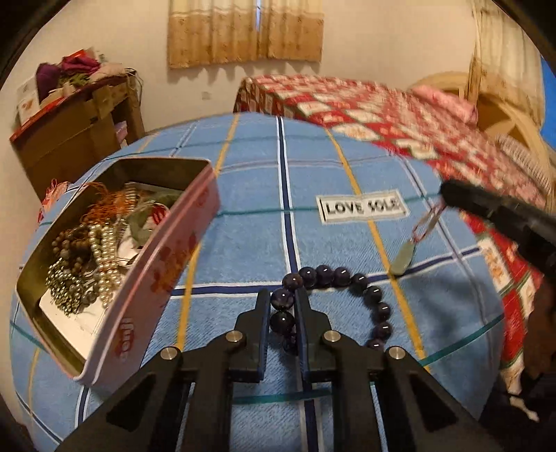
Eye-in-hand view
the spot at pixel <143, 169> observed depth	19.9 centimeters
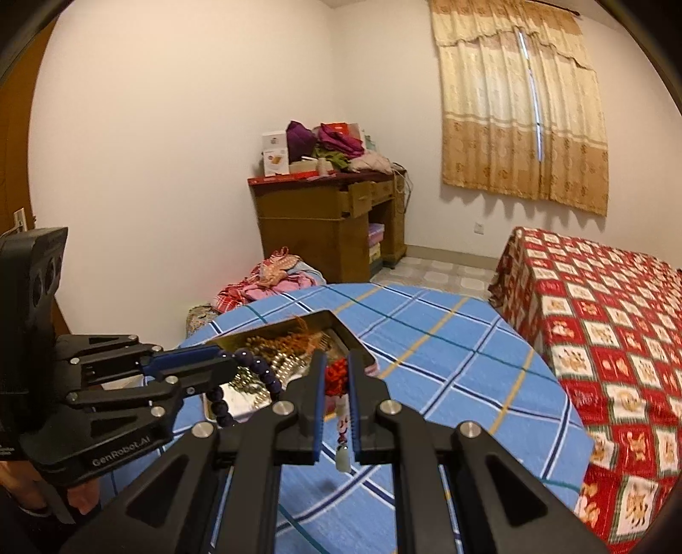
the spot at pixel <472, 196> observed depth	181.5 centimeters
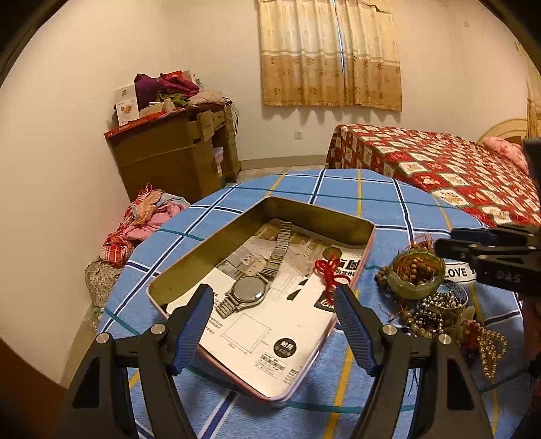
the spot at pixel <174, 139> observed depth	95.4 centimeters
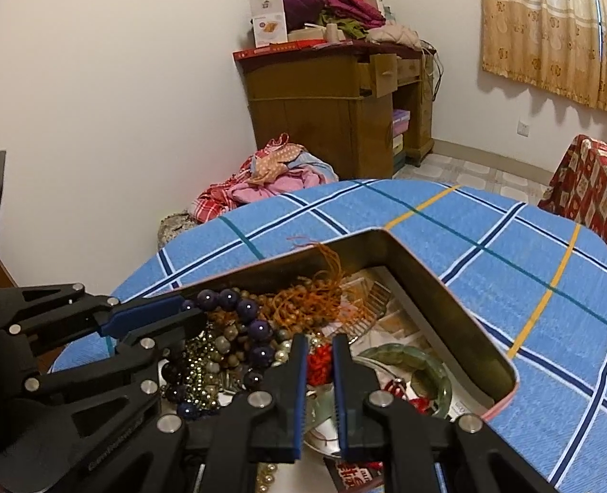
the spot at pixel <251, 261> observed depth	25.7 centimeters
